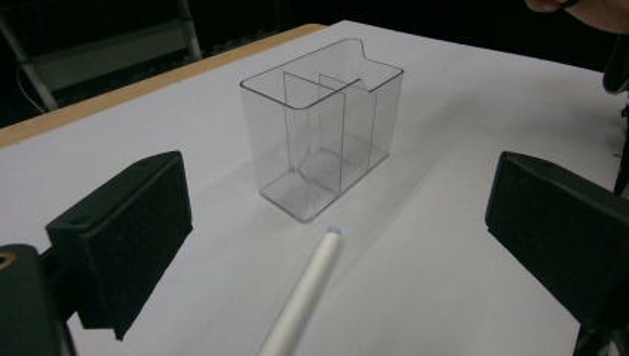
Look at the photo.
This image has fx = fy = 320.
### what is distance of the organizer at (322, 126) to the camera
21.4 centimeters.

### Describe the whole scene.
A transparent box with inner dividers stands on a white tabletop, with a slim white pen-like object lying in front of it. Two dark gripper jaws reach in from the left and right. The background is dark, and part of a person's hand shows at the top right.

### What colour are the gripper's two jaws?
Black or very dark green

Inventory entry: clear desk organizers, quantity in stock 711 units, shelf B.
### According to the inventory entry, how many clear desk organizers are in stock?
There are 711 units in stock.

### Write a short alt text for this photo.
A clear divided container and a white pen-like stick sit on a white surface between two gripper jaws.

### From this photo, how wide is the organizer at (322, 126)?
13.3 centimeters.

